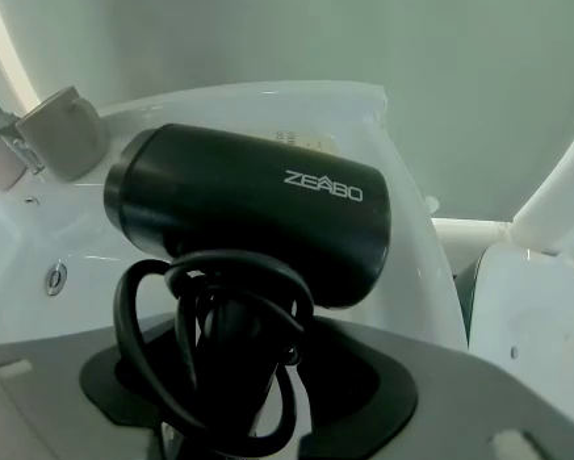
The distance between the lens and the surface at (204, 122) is 18.5cm.
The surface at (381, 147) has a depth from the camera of 17.9cm.
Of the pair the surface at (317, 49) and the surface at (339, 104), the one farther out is the surface at (317, 49).
